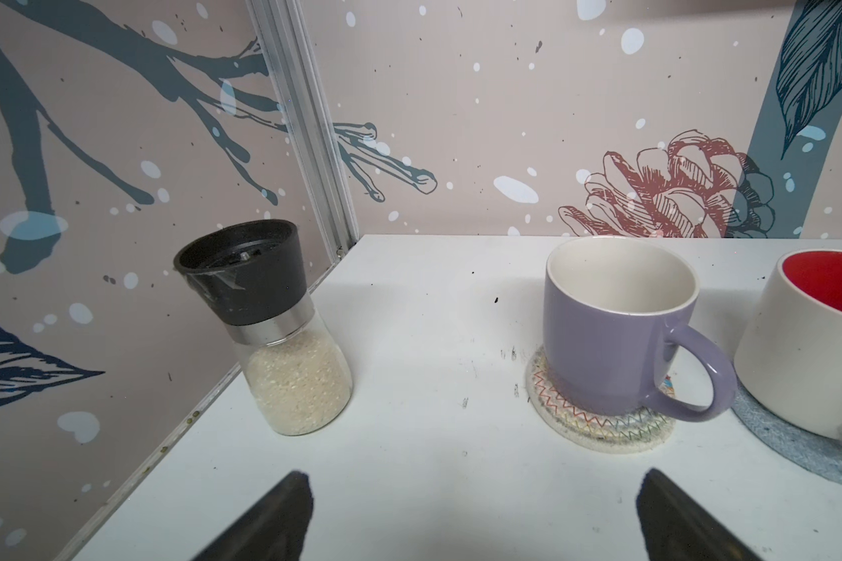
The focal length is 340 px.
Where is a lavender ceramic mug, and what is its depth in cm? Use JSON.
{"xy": [621, 288], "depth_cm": 24.6}
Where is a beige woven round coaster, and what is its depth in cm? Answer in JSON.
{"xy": [631, 433], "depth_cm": 21.7}
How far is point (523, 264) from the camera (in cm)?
40.2
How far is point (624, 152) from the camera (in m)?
0.429
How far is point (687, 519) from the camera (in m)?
0.074
